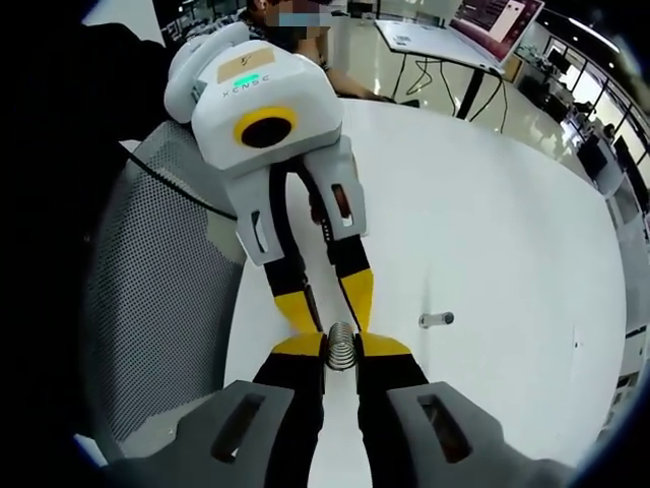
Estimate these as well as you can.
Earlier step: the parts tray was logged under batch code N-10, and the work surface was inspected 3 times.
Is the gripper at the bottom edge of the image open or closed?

Nearly closed, gripping an object

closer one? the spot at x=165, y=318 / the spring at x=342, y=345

the spring at x=342, y=345

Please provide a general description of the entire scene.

Two grippers with yellow-tipped fingers meet around a small metal coil above a white table, on which a small cylindrical object also lies. A grey mesh surface is visible to the left. In the background, there is an office-like room with a desk, a screen and a person whose face is obscured.

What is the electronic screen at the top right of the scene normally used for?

It is normally used for displaying visual information from a computer.

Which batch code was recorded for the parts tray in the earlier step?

The parts tray was recorded under batch code N-10.

